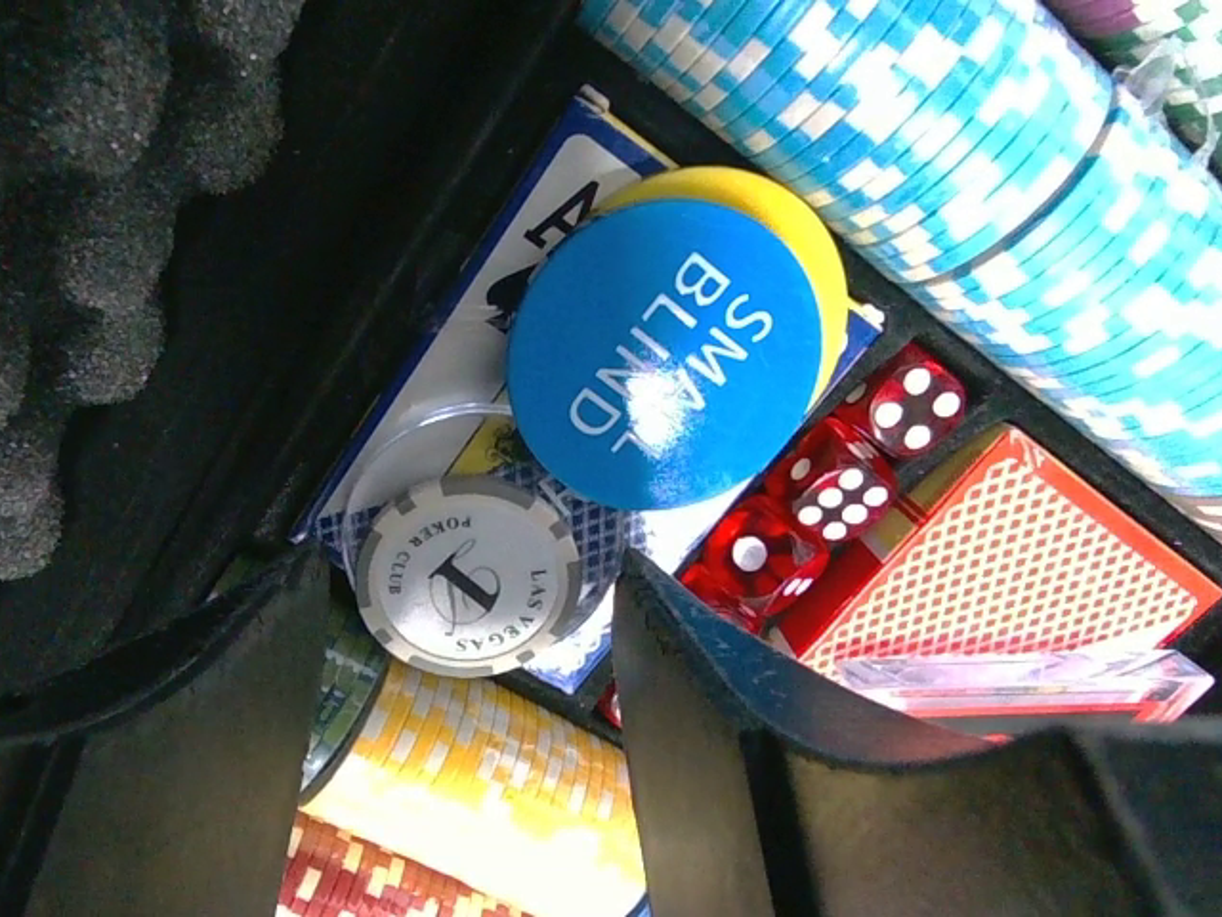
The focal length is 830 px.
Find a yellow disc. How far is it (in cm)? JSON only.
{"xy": [739, 190], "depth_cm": 12.4}
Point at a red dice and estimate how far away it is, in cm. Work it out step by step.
Location: (902, 409)
Edges: (874, 444), (938, 366)
Apparent size = sqrt((938 - 874)^2 + (444 - 366)^2) = 101 px
Real size: about 1.7 cm
Depth = focal length * real size / apparent size = 830 * 1.7 / 101 = 14.0 cm
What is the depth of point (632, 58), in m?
0.117
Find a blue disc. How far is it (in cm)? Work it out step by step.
Location: (665, 329)
Edges: (508, 355), (820, 355)
Apparent size = 820 - 508 = 312 px
Real size: about 4.9 cm
Depth = focal length * real size / apparent size = 830 * 4.9 / 312 = 13.0 cm
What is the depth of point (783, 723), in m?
0.073
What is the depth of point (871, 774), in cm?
4.6
